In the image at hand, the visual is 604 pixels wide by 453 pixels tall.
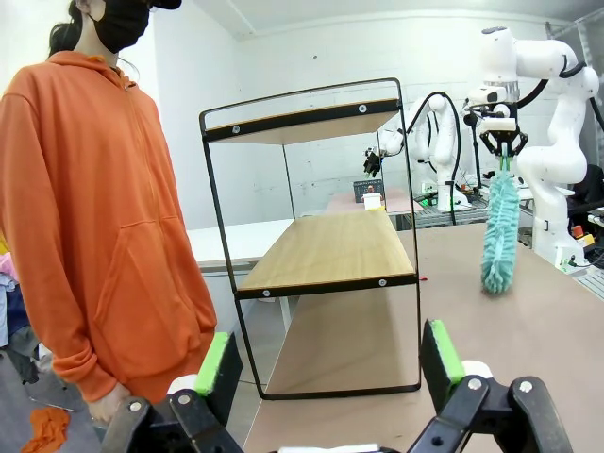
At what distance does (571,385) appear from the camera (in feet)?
1.005

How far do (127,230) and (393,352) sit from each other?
468mm

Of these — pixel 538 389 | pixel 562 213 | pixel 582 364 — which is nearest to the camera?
pixel 538 389

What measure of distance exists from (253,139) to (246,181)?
3048mm

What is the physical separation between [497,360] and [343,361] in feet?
0.732

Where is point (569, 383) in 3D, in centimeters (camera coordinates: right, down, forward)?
(32.5, 17.5, 31.1)

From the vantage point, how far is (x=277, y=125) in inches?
12.93

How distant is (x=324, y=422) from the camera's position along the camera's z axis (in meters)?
0.360

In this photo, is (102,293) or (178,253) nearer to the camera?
(102,293)

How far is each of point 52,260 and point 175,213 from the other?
11.82 inches

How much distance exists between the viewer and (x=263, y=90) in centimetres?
340.1

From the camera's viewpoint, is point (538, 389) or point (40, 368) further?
point (40, 368)

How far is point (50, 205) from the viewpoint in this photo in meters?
0.401

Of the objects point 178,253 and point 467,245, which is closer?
point 178,253

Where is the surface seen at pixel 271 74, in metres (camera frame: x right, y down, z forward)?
(-0.407, -1.828, 3.349)

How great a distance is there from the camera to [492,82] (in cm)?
61.6

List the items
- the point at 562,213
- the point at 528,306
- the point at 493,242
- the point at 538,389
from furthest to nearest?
the point at 562,213, the point at 493,242, the point at 528,306, the point at 538,389

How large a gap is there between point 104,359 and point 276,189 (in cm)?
329.2

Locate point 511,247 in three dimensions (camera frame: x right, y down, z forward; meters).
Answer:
(0.390, 0.008, 0.579)

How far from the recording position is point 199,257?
44.97 inches

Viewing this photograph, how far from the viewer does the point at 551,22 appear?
9.234ft

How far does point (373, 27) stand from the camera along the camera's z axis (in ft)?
10.343

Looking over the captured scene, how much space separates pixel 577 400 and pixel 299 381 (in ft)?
1.205
